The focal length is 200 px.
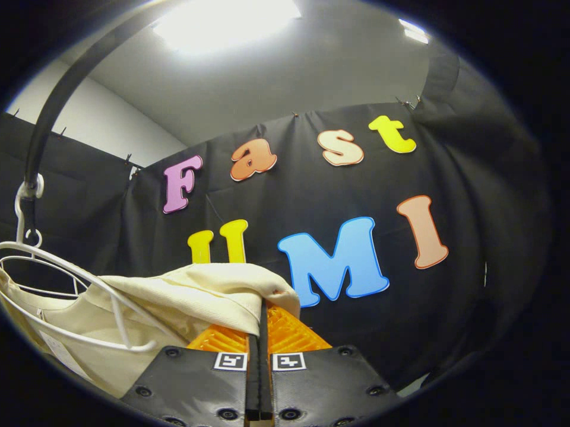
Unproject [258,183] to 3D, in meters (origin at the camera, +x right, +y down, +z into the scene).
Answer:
(-0.109, -0.143, 0.781)

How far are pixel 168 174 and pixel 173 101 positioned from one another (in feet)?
5.108

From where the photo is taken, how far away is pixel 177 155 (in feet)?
3.184

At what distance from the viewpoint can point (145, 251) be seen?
0.750 meters

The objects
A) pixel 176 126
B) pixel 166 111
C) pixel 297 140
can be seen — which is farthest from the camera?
pixel 176 126

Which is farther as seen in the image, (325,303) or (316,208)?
(316,208)

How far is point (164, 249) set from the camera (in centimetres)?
74.3

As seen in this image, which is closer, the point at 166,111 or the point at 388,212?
the point at 388,212

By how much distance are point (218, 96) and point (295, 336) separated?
2.382 metres

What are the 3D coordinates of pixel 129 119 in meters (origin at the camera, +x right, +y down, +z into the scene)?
(-1.798, -1.332, 1.414)

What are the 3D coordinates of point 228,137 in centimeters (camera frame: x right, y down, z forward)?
(-29.5, -48.1, 93.6)

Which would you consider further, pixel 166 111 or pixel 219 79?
pixel 166 111

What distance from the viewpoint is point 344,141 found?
0.759 meters

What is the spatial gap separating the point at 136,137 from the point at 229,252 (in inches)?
83.35

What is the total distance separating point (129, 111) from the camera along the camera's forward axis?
139.4cm

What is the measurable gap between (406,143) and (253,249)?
843 mm

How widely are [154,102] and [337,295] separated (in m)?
2.692

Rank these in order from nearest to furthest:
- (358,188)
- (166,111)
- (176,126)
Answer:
(358,188) → (166,111) → (176,126)

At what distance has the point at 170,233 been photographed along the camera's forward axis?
0.774 meters

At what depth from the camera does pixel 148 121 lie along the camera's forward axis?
5.586ft

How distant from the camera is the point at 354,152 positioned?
2.385ft

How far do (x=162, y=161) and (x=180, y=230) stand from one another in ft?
1.982

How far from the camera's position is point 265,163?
2.658 ft
